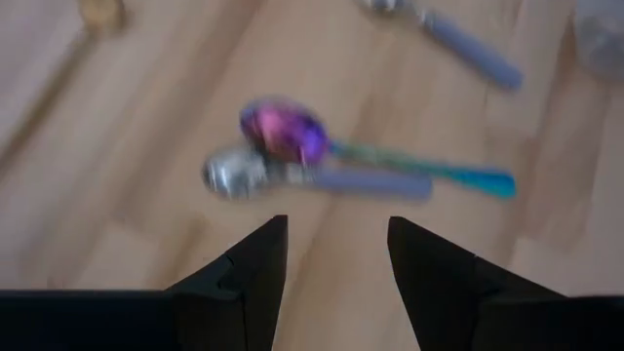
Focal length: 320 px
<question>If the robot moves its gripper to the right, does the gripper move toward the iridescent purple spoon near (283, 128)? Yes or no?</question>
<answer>no</answer>
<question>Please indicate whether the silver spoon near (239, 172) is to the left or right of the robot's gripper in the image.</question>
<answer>left</answer>
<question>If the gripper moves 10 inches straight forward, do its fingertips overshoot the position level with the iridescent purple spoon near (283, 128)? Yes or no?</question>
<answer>yes</answer>
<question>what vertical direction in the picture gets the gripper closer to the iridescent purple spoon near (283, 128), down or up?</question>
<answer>up</answer>
